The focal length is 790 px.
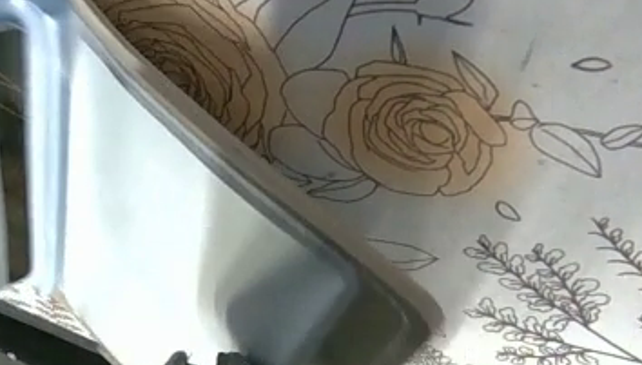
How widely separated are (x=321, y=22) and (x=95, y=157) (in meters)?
0.05

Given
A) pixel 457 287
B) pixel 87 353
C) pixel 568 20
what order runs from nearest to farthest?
1. pixel 568 20
2. pixel 457 287
3. pixel 87 353

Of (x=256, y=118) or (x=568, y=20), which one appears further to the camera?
(x=256, y=118)

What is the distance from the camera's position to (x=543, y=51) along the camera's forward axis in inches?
4.34

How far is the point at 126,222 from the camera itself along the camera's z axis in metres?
0.15

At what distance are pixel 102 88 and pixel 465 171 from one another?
6.2 centimetres

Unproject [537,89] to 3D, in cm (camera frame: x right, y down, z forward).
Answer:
(2.9, -1.2, 11.4)

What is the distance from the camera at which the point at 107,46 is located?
0.13 m

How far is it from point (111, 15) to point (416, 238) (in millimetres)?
65

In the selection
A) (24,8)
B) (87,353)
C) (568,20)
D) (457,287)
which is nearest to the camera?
(568,20)

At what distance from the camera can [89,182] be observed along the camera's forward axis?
0.15m

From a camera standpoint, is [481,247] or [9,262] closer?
[481,247]

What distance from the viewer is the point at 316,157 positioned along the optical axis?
13.7 centimetres

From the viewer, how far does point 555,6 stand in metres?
0.11

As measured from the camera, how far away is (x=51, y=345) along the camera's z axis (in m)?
0.24

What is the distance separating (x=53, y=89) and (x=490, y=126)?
0.08m

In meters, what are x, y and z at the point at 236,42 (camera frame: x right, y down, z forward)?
(-0.014, -0.022, 0.126)

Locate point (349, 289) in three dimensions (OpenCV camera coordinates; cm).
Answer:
(0.4, 1.6, 11.7)

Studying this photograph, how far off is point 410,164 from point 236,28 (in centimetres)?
3.5

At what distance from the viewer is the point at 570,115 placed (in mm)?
115

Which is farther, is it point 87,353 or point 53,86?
point 87,353

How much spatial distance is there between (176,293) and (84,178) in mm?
30

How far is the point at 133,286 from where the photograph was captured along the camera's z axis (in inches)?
6.33
